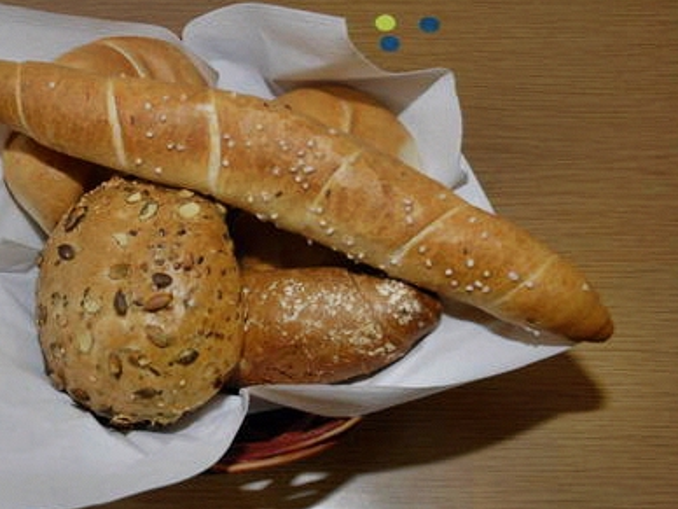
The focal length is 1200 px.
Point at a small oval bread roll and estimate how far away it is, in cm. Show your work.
Location: (140, 303)
Endpoints: (140, 182), (140, 424)
Size in pixels = 424 - 182 = 242 px
Actual size ≈ 9.7 cm
Depth = focal length * actual size / size in pixels = 1200 * 9.7 / 242 = 48.1 cm
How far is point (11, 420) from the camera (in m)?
0.493
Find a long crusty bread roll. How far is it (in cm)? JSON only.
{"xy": [287, 184], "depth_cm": 48.7}
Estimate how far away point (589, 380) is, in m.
0.535
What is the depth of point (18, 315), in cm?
53.3
